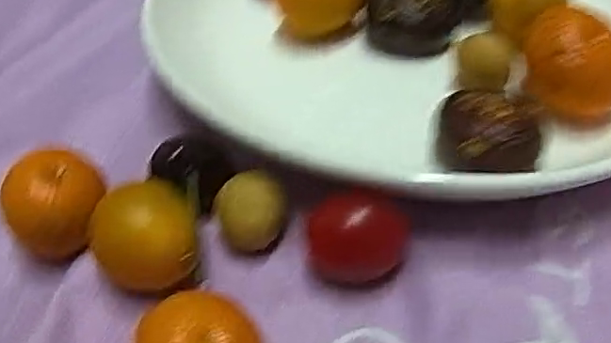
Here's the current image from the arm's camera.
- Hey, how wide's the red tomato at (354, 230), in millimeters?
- 30 millimeters
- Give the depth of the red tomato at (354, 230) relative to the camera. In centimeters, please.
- 16.8 centimeters
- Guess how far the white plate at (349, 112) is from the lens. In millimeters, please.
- 220 millimeters
